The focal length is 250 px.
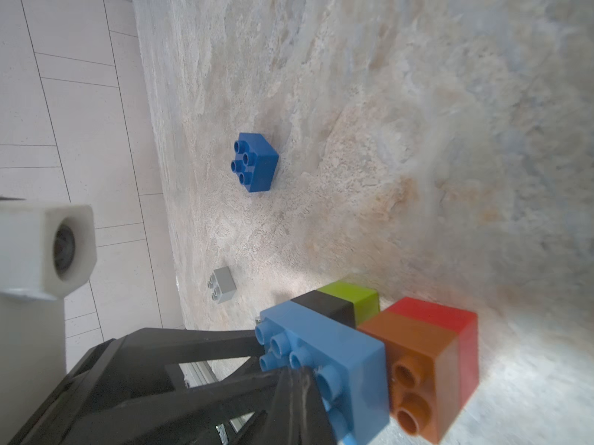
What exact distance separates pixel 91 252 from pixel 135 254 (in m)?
0.592

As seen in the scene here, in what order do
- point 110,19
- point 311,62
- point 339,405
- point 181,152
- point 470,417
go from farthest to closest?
point 110,19 → point 181,152 → point 311,62 → point 470,417 → point 339,405

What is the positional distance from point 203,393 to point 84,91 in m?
0.683

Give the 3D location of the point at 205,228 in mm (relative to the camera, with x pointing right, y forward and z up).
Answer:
(-141, 384, -9)

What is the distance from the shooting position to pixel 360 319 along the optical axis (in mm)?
137

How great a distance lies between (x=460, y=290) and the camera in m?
0.110

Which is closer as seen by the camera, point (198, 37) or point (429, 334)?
point (429, 334)

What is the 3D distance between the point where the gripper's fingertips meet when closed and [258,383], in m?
0.024

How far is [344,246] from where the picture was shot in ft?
0.531

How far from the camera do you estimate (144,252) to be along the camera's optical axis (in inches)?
24.90

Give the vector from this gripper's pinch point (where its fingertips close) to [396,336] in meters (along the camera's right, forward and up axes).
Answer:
(0.040, 0.006, 0.012)

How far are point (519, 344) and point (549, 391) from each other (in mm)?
17

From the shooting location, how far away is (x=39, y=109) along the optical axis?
502 millimetres

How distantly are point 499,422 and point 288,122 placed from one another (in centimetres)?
19.5

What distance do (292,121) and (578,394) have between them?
18.8cm

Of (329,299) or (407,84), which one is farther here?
(329,299)

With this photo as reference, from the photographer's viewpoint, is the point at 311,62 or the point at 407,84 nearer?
the point at 407,84

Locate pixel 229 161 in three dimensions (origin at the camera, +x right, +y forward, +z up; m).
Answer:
(-0.074, 0.279, 0.062)

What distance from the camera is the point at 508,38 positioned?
89 mm

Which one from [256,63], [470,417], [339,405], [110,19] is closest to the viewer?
[339,405]

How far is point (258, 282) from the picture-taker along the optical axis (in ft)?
0.879

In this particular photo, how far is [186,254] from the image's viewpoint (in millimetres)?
513

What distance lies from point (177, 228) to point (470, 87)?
555mm

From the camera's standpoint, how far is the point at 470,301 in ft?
0.352

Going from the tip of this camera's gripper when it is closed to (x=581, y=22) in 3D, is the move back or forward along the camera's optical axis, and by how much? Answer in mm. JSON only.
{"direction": "back", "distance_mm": 17}

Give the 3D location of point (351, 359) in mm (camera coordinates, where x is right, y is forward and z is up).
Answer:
(20, 90, -47)

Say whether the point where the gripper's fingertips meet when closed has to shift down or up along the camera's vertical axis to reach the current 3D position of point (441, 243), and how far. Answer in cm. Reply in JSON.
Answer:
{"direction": "up", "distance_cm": 4.6}
